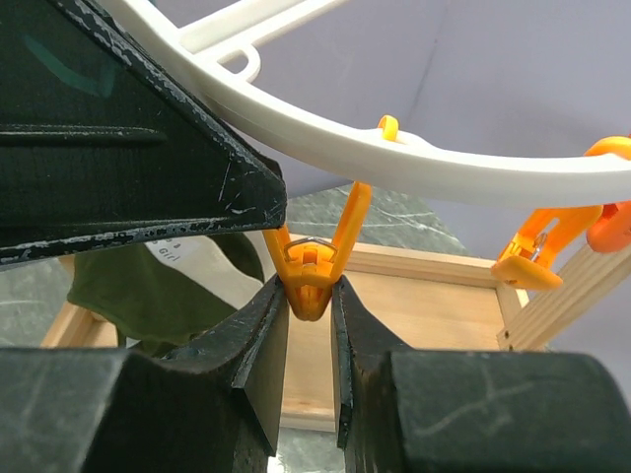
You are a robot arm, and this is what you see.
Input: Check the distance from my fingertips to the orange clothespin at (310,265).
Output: 0.021 metres
